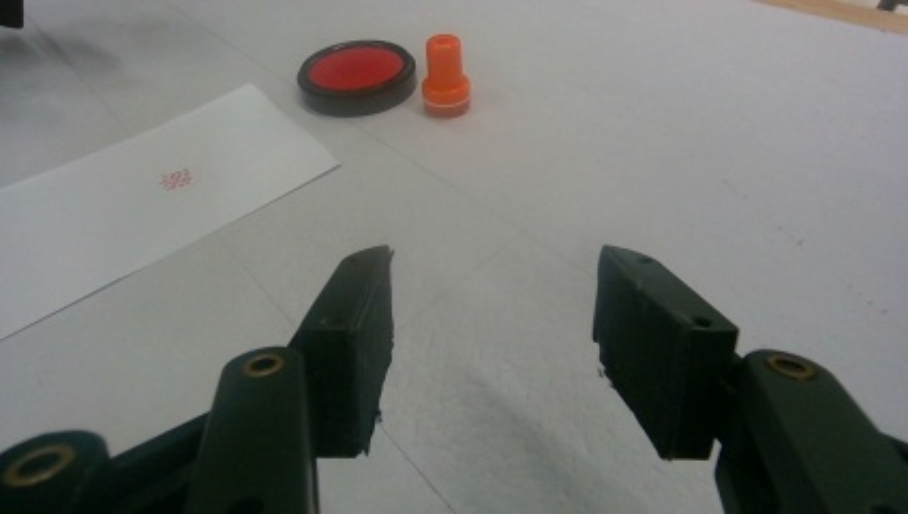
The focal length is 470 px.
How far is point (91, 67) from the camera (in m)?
0.318
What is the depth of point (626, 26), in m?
0.320
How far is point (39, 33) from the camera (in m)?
0.359
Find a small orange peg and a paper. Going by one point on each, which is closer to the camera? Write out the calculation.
Small orange peg: at (446, 84), depth ≈ 24.4 cm
Paper: at (112, 210), depth ≈ 21.5 cm
Comparison: 21.5 < 24.4
Closer to the camera: paper
